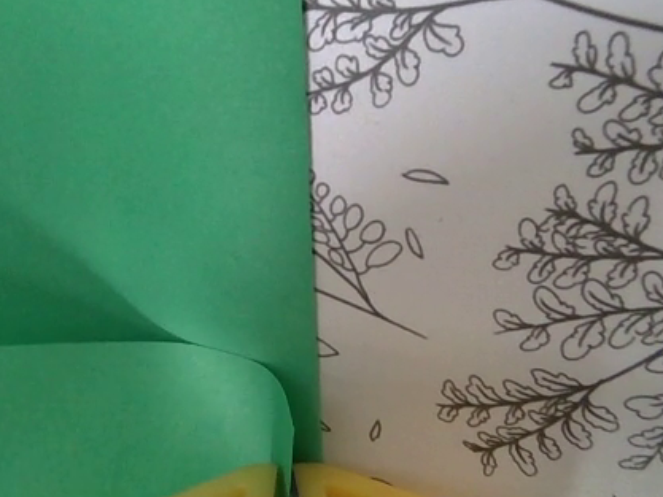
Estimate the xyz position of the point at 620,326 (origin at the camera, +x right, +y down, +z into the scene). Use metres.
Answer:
(0.031, 0.009, 0.070)

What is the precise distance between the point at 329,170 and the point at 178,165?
0.019 m

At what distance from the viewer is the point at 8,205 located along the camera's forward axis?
0.280ft

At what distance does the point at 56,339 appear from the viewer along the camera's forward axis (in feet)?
0.301

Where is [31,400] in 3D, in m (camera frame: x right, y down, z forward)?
(-0.048, 0.025, 0.096)

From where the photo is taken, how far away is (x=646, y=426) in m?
0.073

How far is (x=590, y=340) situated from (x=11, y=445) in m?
0.090

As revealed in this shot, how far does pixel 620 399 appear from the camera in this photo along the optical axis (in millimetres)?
73

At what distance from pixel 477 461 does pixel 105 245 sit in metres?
0.057

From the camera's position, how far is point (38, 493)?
0.100 meters

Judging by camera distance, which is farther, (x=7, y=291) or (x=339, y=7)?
(x=7, y=291)

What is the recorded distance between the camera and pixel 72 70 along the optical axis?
0.077 meters

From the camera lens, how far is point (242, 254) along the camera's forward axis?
0.080m

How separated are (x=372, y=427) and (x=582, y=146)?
44mm

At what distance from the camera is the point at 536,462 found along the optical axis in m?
0.079

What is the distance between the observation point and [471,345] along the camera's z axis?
0.250 feet

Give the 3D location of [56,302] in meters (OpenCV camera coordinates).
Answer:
(-0.041, 0.008, 0.089)

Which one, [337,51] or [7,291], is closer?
[337,51]

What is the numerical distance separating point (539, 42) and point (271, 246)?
38mm

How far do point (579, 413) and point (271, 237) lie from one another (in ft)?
0.139
